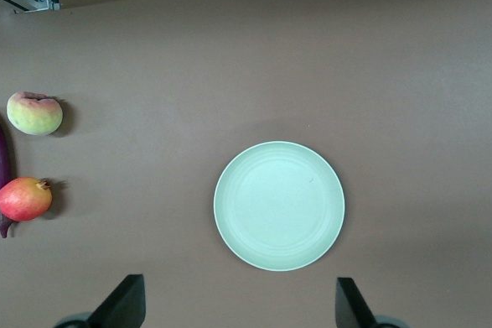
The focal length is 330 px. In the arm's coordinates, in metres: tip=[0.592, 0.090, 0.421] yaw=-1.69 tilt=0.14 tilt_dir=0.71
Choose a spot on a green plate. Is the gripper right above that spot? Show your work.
Green plate: pixel (280, 196)
Going straight down, the gripper lands at: (280, 193)
Gap right in the image ~ -0.001 m
Gap up in the image ~ -0.005 m
Image right, in the arm's axes = (cos(yaw), sin(yaw)) = (cos(-1.69), sin(-1.69)) = (-0.119, -0.993)
Image up, in the arm's axes = (-sin(yaw), cos(yaw)) = (0.993, -0.119)
Move = gap right * image right + gap up * image up = -0.001 * (-0.119, -0.993) + (-0.005) * (0.993, -0.119) = (-0.005, 0.002) m
Goal = tip + move = (0.592, 0.090) + (-0.005, 0.002) = (0.587, 0.092) m
Distance to move = sqrt((-0.005)**2 + 0.002**2) = 0.005 m
Lined up (within 0.02 m)? 0.005 < 0.02, so yes
